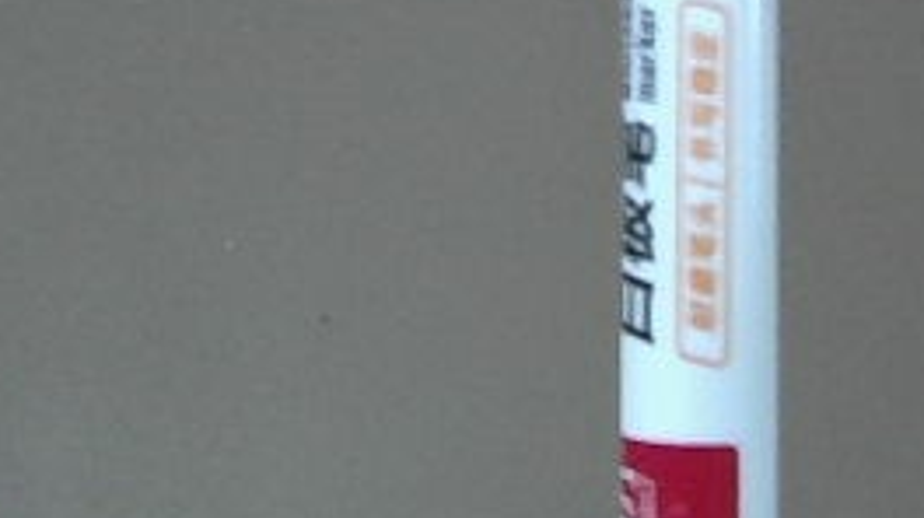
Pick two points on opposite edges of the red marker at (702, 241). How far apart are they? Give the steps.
Real size ≈ 1.3 cm
Edge pixels: (624, 241), (775, 241)
Size in pixels = 775 − 624 = 151 px
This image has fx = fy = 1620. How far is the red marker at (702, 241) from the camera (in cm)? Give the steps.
Depth = focal length × real size / size in pixels = 1620 × 1.3 / 151 = 13.9 cm
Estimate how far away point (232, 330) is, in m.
0.42
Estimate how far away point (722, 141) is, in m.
0.14
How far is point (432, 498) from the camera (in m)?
0.41
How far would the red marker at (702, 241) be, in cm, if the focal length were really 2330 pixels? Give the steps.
Depth = focal length × real size / size in pixels = 2330 × 1.3 / 151 = 20.1 cm
